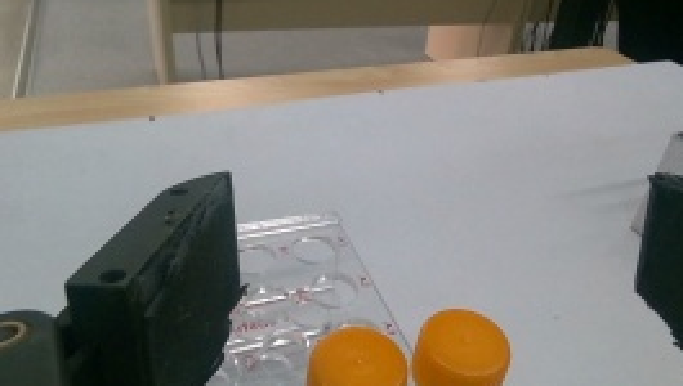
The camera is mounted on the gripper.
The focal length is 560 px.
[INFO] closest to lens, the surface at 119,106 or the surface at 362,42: the surface at 119,106
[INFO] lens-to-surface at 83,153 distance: 39.7 centimeters
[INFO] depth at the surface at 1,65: 212.0 centimeters
